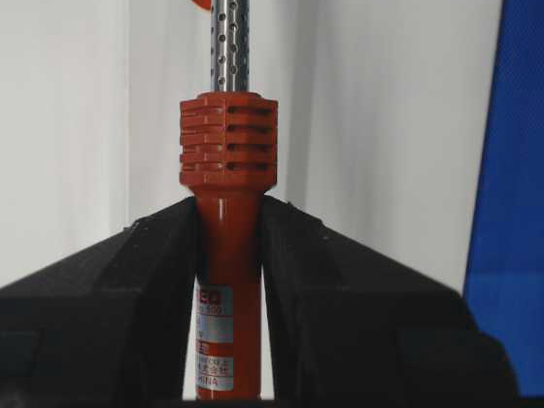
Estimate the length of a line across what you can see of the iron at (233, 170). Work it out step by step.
Physical span ~ 2.3 cm
Edges: (180, 170), (276, 170)
Apparent span = 276 - 180 = 96 px
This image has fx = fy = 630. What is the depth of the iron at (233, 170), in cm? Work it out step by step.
Distance = focal length * physical span / apparent span = 630 * 2.3 / 96 = 15.1 cm
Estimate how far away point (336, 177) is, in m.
0.240
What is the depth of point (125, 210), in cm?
23.0
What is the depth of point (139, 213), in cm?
23.1
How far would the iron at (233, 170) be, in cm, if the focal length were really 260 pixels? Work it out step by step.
Distance = focal length * physical span / apparent span = 260 * 2.3 / 96 = 6.2 cm
